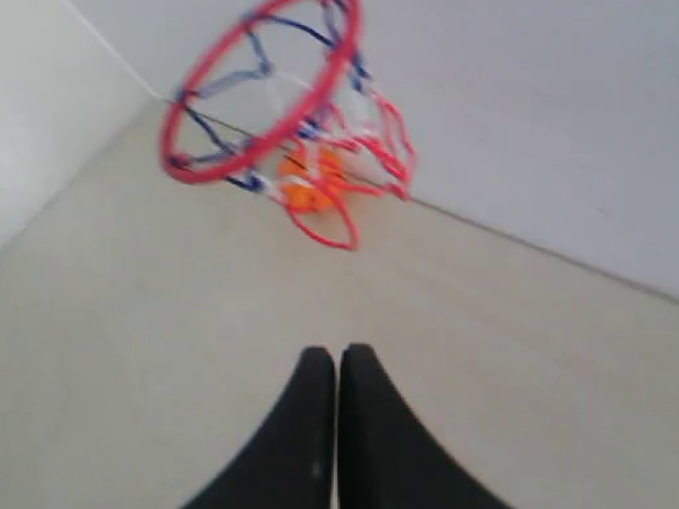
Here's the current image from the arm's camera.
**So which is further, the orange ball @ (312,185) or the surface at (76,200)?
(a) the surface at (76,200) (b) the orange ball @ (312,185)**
a

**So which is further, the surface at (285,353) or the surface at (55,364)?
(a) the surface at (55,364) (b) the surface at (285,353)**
a

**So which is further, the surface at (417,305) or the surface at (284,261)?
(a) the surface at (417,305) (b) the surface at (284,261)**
b

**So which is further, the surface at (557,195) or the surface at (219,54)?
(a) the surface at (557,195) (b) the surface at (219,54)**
b

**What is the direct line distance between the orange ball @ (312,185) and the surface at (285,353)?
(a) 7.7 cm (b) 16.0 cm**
b

